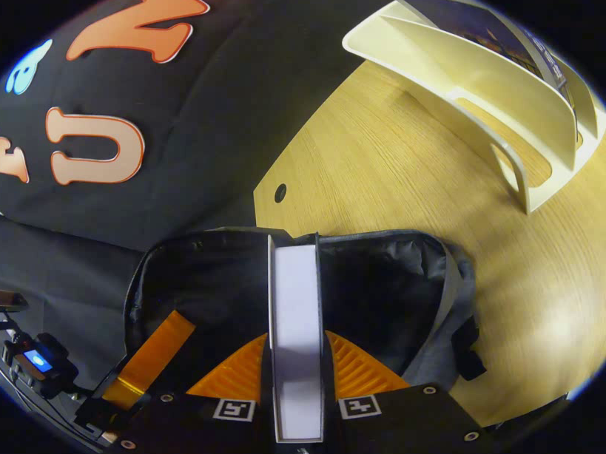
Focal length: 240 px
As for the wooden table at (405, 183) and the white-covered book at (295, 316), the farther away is the wooden table.
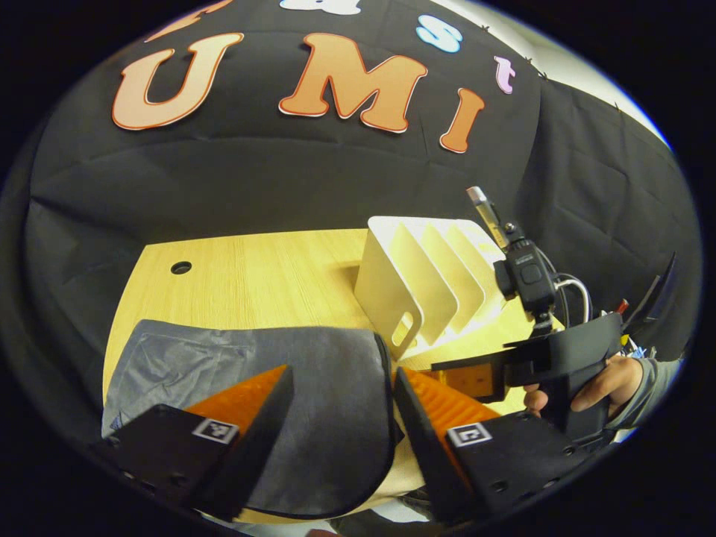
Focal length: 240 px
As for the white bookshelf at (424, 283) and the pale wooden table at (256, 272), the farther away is the pale wooden table.
